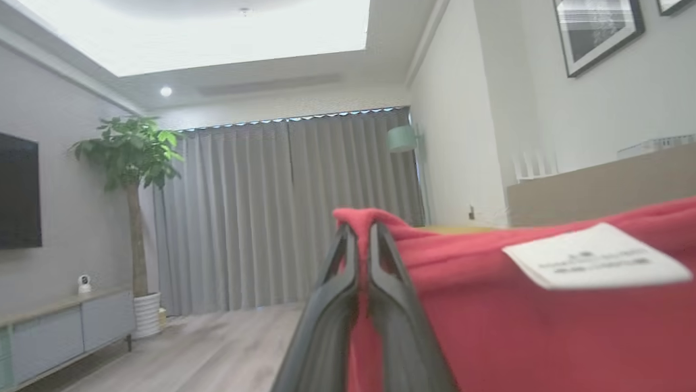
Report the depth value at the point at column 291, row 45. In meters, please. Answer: approximately 3.005 m
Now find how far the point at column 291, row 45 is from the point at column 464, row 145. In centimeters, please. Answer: approximately 179.0 cm
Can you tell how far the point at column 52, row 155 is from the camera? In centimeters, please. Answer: approximately 245.8 cm
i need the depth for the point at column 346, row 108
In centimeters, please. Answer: approximately 383.6 cm
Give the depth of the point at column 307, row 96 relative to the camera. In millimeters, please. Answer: approximately 3841 mm
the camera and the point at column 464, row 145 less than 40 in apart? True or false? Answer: false
